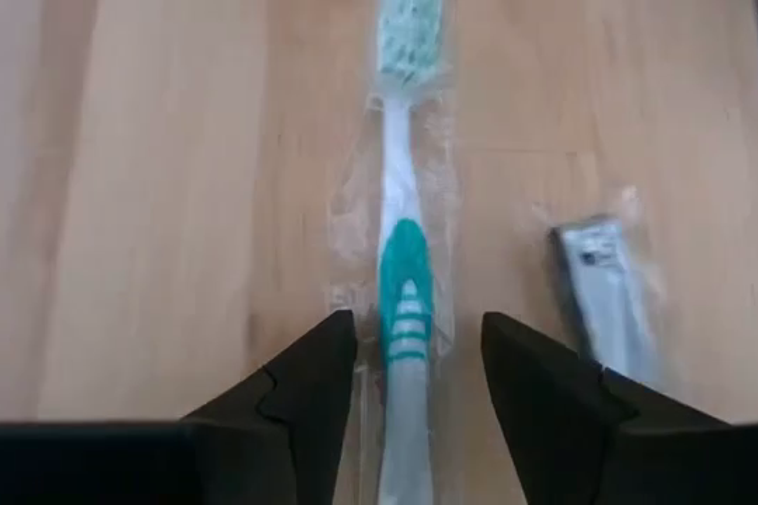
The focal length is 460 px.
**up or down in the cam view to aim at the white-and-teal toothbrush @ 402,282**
Up.

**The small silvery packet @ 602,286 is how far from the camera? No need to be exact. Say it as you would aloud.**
Four inches.

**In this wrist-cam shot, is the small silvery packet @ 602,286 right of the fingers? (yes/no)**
Yes.

